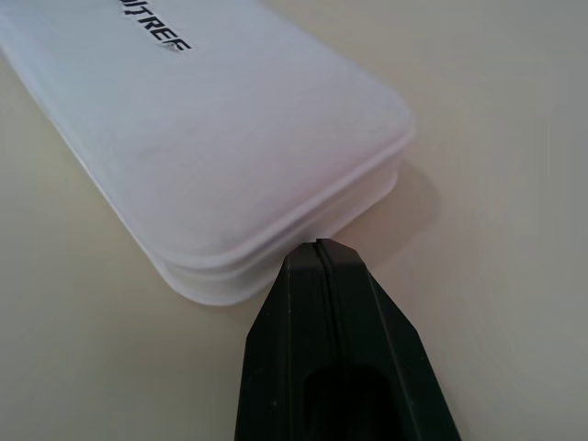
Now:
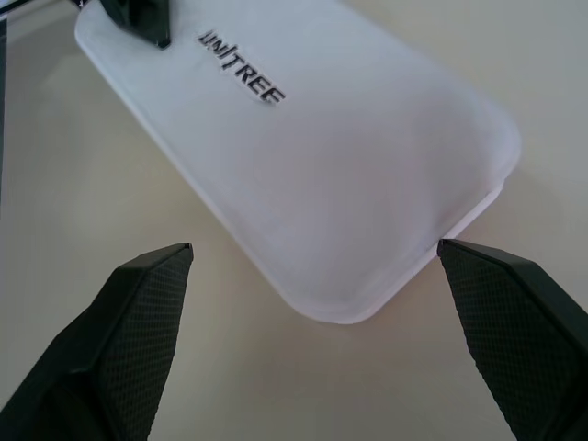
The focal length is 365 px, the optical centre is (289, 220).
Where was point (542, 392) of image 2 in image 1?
on the gripper
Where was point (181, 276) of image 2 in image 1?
on the gripper
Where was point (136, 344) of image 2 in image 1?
on the gripper
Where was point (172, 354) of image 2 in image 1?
on the gripper
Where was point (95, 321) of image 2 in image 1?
on the gripper
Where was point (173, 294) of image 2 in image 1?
on the gripper
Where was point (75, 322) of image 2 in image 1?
on the gripper
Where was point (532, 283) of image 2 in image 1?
on the gripper
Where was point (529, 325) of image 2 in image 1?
on the gripper
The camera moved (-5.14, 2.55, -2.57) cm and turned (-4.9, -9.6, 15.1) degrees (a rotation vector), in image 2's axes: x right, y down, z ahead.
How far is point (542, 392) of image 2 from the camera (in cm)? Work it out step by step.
Match in image 1: it moves with the camera, so can't triangulate
Depth ≈ 6.1 cm
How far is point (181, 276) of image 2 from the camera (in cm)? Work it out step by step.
Match in image 1: it moves with the camera, so can't triangulate
Depth ≈ 9.2 cm
